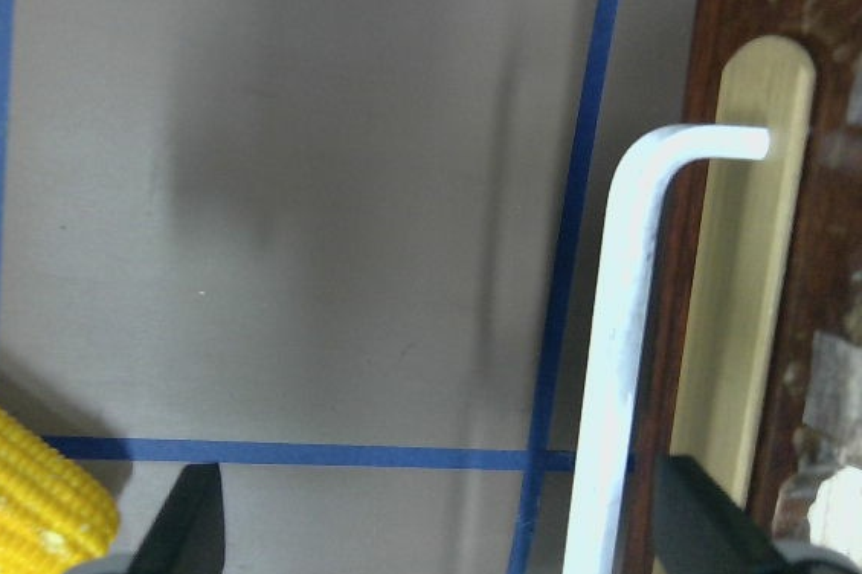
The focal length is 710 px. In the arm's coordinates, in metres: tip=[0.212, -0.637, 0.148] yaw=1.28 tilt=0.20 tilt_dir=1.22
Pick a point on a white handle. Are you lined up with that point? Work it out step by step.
White handle: at (633, 341)
Going straight down, the gripper lands at: (337, 310)
Error right in the image ~ 0.053 m
Error up in the image ~ 0.026 m, after correcting for the viewing angle (in raw pixels, the point is below the landing spot)
Image right, in the arm's axes = (cos(yaw), sin(yaw)) = (cos(1.28), sin(1.28)) = (0.287, 0.958)
Image up, in the arm's axes = (-sin(yaw), cos(yaw)) = (-0.958, 0.287)
Move = error right * image right + error up * image up = 0.053 * (0.287, 0.958) + 0.026 * (-0.958, 0.287) = (-0.010, 0.058) m
New position = tip + move = (0.212, -0.637) + (-0.010, 0.058) = (0.202, -0.579) m
Length of the move = sqrt((-0.010)**2 + 0.058**2) = 0.059 m
Lined up (within 0.02 m)? 0.059 >= 0.02, so no
